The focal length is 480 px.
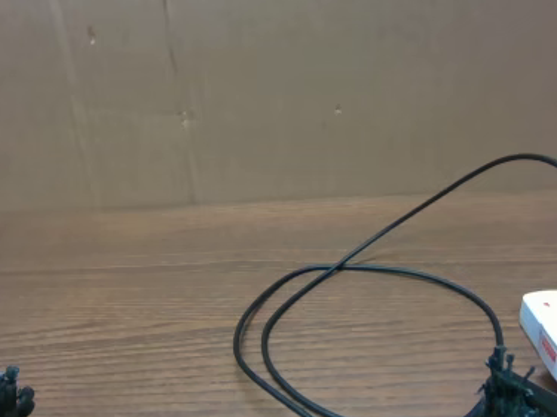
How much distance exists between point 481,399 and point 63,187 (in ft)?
1.88

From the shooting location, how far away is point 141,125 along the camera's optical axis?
2.020 ft

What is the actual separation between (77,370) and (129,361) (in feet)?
0.13

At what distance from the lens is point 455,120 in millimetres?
585

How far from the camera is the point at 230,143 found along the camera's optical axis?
0.62 meters

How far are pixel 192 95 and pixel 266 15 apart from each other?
0.13 metres

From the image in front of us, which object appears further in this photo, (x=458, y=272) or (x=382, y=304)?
(x=458, y=272)

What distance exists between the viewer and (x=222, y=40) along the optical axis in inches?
22.35

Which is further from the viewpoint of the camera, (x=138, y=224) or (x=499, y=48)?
(x=138, y=224)

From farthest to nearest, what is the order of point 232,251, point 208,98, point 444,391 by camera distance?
1. point 208,98
2. point 232,251
3. point 444,391

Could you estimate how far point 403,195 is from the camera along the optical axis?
0.62 m

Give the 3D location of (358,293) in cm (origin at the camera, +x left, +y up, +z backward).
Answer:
(-7.1, -7.6, -43.7)

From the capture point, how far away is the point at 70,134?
62.7 cm

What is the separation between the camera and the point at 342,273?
0.47 m

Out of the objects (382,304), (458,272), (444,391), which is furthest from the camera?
(458,272)

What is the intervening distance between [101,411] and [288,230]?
0.959 feet

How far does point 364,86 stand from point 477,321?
0.30 meters

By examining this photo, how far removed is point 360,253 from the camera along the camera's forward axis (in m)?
0.50

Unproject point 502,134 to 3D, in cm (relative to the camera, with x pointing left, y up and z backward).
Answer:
(-26.6, 8.8, -58.8)

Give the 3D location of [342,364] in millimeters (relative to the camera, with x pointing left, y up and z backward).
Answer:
(-47, -115, -355)

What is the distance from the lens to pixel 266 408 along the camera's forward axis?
0.32 metres

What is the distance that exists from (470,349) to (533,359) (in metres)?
0.04

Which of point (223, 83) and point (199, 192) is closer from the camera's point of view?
point (223, 83)
